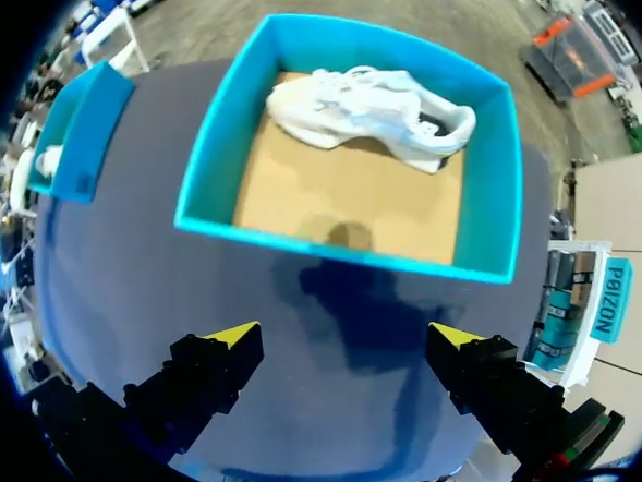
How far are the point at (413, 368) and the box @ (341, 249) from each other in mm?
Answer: around 295 millimetres
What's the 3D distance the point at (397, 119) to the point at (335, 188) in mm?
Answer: around 137 millimetres
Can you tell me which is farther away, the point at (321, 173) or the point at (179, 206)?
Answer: the point at (321, 173)
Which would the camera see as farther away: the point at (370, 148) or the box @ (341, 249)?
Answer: the point at (370, 148)
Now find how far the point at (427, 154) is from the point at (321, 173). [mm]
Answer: around 158 millimetres
